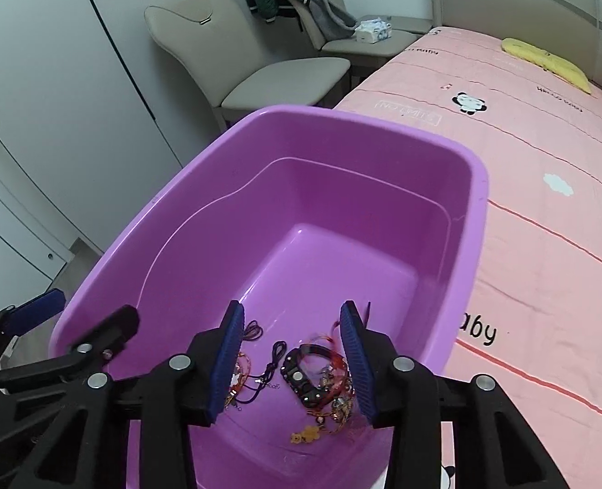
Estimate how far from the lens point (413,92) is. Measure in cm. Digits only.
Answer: 59.9
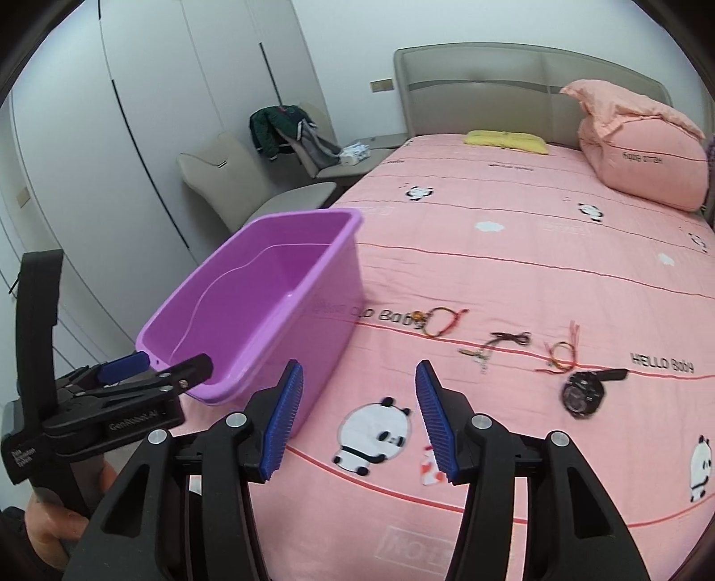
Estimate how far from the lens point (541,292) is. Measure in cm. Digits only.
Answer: 44.5
